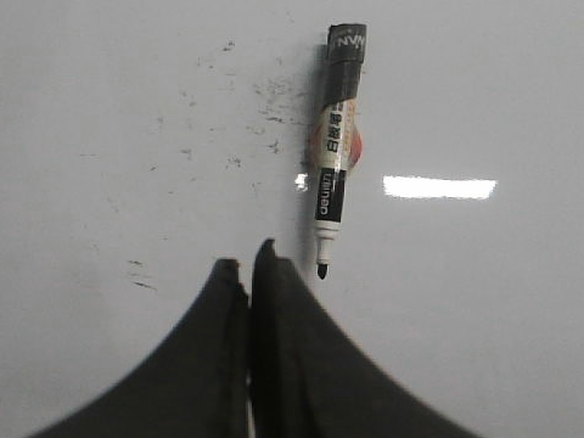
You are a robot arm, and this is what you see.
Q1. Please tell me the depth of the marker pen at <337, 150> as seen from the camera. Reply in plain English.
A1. Close to 318 millimetres.

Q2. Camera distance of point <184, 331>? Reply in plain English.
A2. It's about 94 millimetres away.

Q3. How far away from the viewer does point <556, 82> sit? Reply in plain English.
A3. 355 millimetres, roughly.

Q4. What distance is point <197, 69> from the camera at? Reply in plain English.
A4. Around 339 millimetres.

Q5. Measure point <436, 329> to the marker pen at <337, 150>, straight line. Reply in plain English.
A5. Approximately 117 millimetres.

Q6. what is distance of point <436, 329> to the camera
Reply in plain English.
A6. That's 350 millimetres.

